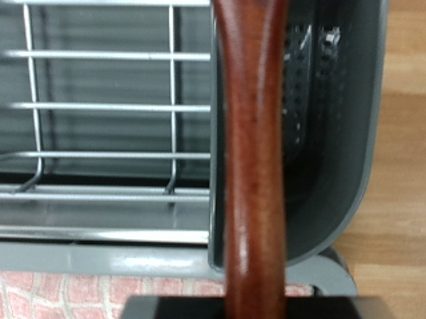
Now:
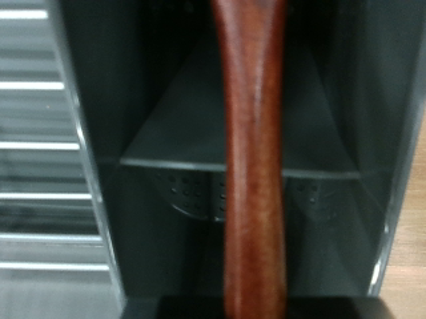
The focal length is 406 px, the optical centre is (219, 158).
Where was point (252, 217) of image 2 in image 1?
moved
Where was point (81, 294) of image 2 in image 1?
[137, 213]
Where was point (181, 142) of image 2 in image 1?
out of view
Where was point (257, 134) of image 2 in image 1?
moved
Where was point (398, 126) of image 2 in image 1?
on the gripper
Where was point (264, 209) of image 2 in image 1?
moved
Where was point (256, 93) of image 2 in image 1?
moved
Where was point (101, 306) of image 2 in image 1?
[155, 217]
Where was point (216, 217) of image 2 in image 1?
hidden
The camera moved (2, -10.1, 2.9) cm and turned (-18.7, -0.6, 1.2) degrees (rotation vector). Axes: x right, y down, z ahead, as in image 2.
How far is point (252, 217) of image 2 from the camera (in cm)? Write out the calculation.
Same point in image 1: it moved, so can't triangulate
Depth: about 7.7 cm
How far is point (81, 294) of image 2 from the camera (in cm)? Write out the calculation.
Same point in image 1: (137, 213)
Lens distortion: small
Without the rotation = (137, 213) rotated by (18.7, 0.6, -1.2) degrees = (141, 81)
Disparity in y = 81 - 294 = -213 px
Pixels from centre = 81 - 158 = -77 px
Depth = (focal length * move down - pixels from centre * move ahead) / disparity = (406 * (-10.1) - (-77) * 2.9) / (-213) = (-4100.6 - (-223.3)) / (-213) = -3877.3 / (-213) = 18.2 cm
